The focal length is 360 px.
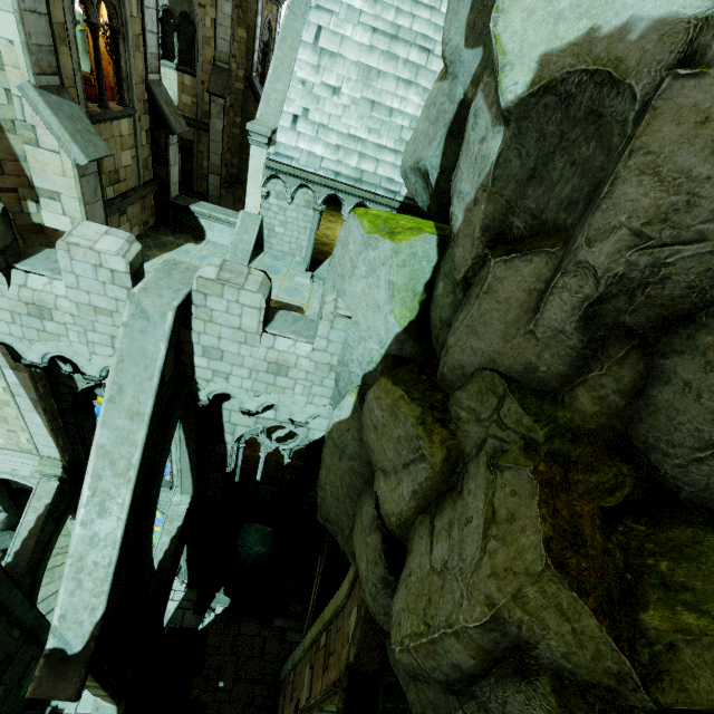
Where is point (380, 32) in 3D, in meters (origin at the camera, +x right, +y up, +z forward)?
(0.78, 10.57, 11.64)

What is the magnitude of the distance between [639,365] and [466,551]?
2709 millimetres

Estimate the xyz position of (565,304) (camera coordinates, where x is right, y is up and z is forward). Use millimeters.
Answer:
(2283, 582, 3918)

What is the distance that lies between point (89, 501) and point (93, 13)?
32.8 ft

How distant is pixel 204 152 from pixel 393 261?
62.0 ft

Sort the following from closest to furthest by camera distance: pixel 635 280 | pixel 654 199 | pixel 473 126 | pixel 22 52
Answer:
pixel 654 199
pixel 635 280
pixel 473 126
pixel 22 52

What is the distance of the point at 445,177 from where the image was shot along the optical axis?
752 centimetres

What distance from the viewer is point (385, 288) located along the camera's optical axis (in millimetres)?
6090

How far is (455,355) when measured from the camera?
17.1 feet

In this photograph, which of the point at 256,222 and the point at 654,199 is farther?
the point at 256,222

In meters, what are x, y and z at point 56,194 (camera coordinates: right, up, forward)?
(-6.46, 3.49, 7.67)

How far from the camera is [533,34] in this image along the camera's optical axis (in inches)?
141

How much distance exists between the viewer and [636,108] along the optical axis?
10.3 feet

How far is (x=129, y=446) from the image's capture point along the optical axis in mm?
6660

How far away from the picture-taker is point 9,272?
6793mm

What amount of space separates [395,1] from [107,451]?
1556 centimetres

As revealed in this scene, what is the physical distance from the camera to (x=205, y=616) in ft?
55.4

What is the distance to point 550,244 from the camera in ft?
13.3

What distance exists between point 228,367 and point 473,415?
5.36 m

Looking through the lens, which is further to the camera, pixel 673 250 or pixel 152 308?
pixel 152 308

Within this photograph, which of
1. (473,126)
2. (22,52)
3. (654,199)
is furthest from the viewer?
(22,52)

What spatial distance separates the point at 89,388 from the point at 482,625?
462 inches
